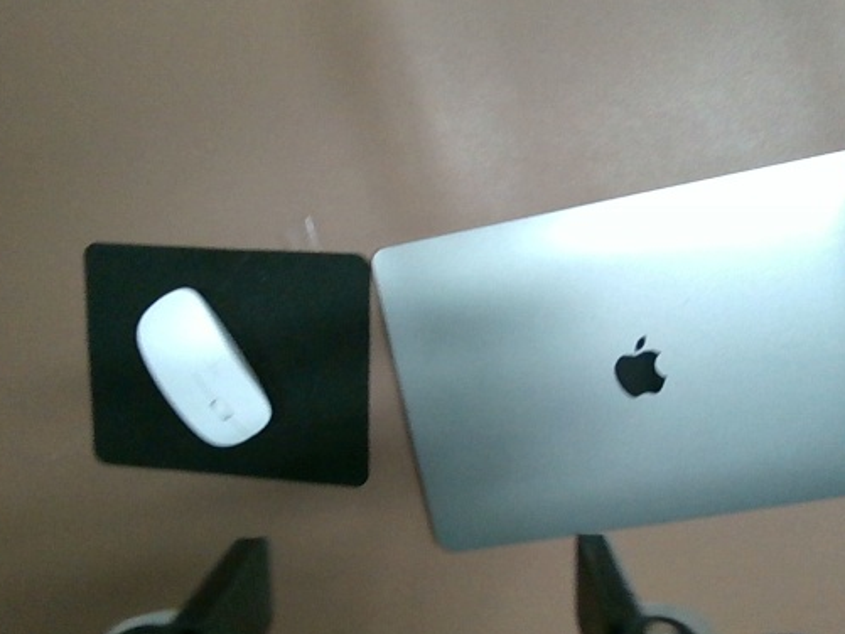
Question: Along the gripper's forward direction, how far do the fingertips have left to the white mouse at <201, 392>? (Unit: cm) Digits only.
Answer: 26.9

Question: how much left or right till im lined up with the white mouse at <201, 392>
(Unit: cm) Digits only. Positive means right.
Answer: -16.6

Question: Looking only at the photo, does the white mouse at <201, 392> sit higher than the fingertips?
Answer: yes

